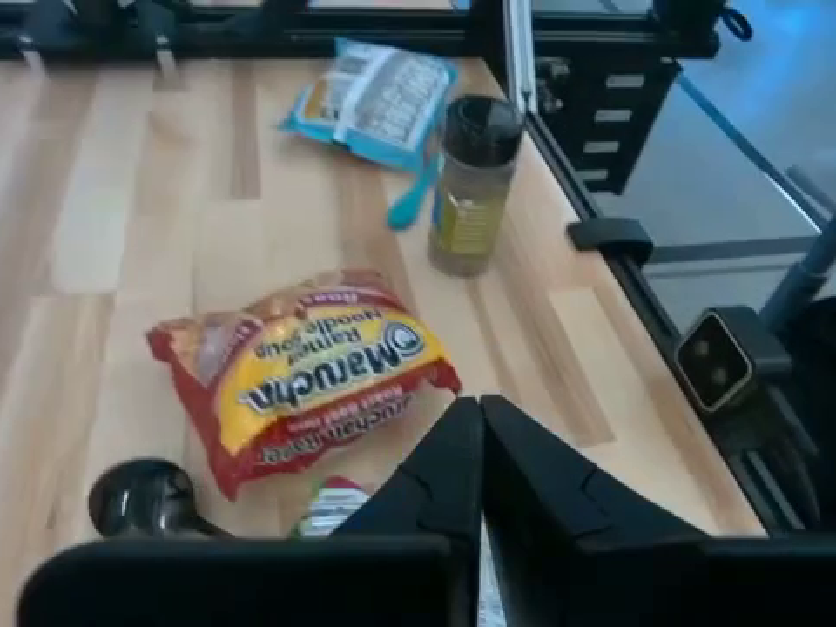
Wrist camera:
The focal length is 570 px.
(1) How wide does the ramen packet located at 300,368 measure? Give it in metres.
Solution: 0.115
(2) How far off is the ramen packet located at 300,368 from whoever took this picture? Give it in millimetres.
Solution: 256
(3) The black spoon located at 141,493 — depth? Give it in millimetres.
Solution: 250
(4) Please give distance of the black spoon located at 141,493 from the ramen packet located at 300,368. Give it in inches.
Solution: 3.5
